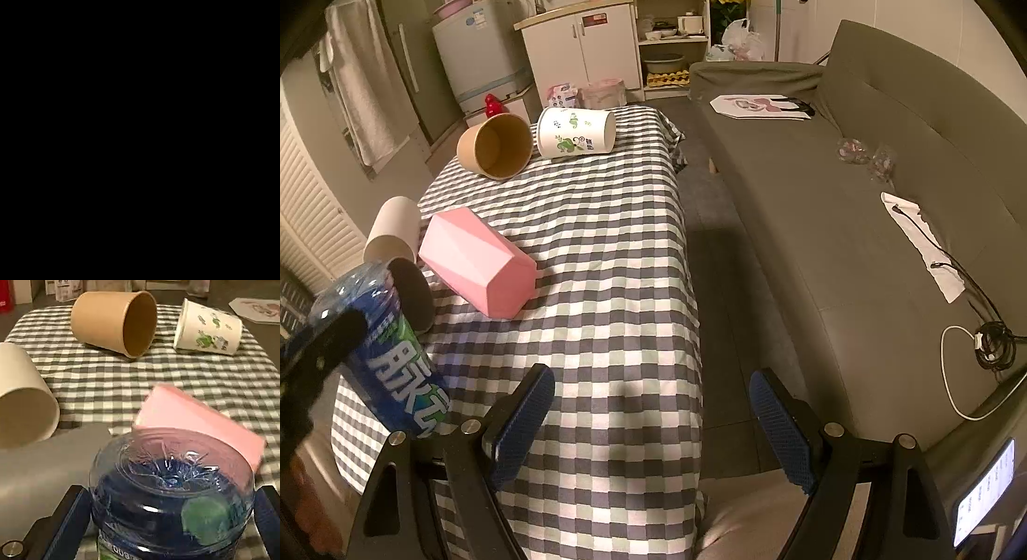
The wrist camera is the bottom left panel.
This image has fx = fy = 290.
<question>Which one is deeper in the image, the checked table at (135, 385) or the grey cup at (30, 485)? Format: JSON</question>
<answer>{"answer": "checked table"}</answer>
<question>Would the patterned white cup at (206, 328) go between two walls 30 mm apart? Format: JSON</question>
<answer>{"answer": false}</answer>
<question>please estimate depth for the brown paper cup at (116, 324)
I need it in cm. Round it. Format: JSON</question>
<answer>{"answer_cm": 32}</answer>
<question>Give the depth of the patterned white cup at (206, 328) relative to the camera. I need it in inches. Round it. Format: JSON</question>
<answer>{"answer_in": 14}</answer>
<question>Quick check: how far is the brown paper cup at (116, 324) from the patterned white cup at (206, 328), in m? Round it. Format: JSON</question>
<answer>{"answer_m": 0.11}</answer>
